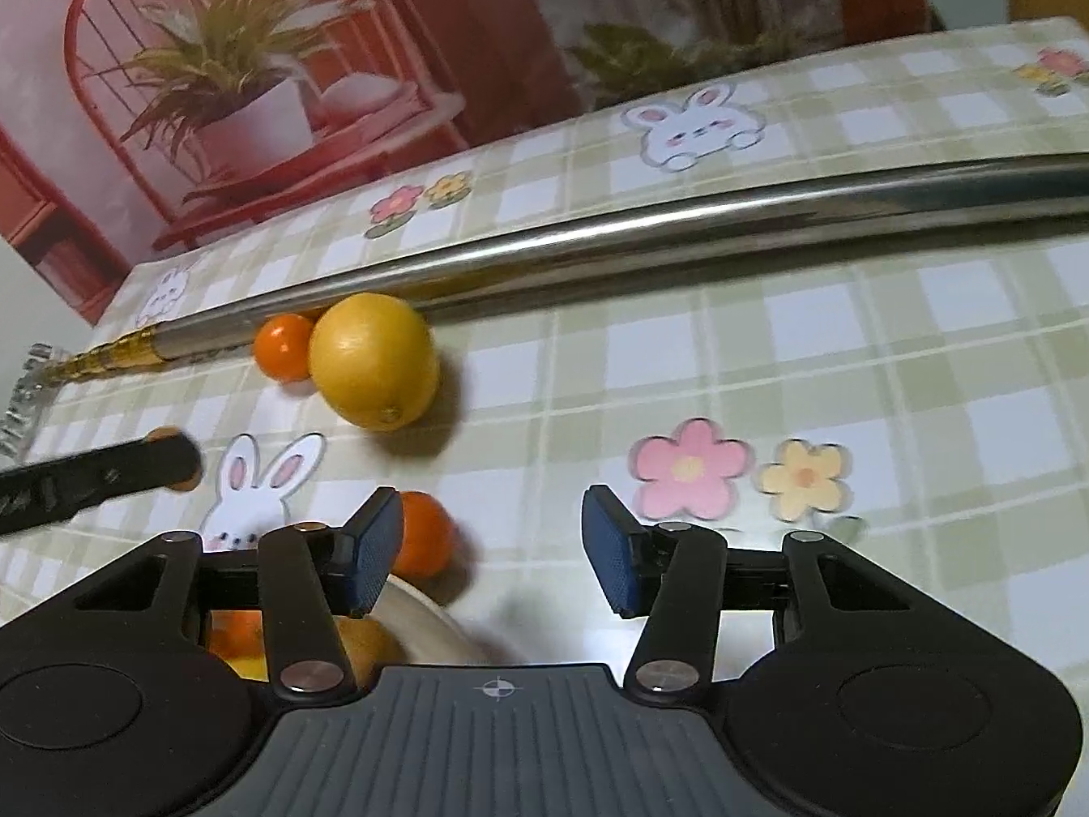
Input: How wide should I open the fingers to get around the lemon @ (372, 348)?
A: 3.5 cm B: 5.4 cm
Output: B
